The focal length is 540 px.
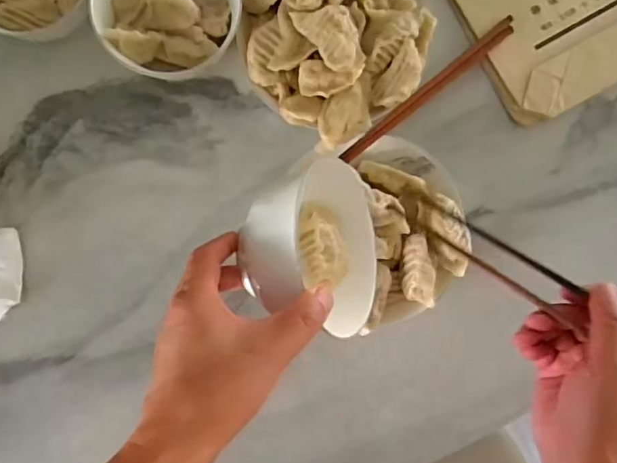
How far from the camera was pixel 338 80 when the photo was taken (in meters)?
0.466

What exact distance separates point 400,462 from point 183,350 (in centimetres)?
32.1

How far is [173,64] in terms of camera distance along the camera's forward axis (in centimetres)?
49.0

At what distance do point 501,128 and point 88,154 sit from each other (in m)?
0.406

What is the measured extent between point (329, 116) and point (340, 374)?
0.247 meters

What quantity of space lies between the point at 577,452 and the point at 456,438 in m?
0.176

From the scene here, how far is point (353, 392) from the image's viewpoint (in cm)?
52.5

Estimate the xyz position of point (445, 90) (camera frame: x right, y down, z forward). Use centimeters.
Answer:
(13.3, -13.7, 52.8)

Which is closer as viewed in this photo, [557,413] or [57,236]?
[557,413]

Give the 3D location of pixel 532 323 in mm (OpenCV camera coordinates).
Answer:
(166, 68, 403)

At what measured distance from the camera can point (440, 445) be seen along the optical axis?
52.4cm

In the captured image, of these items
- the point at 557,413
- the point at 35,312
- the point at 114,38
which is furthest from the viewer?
the point at 35,312

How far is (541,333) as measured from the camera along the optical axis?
0.400m

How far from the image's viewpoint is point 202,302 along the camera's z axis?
308 mm

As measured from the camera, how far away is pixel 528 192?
0.536m

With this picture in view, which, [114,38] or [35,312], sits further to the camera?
[35,312]

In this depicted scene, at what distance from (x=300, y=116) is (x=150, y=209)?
16.9 centimetres

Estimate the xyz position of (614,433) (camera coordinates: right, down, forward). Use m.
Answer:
(0.198, 0.131, 0.353)

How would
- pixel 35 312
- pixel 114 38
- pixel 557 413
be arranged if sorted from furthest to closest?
1. pixel 35 312
2. pixel 114 38
3. pixel 557 413

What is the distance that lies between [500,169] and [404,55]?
15.2 cm

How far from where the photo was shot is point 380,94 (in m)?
0.490

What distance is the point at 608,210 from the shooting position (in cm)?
54.9

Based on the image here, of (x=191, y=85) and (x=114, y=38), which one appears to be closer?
(x=114, y=38)
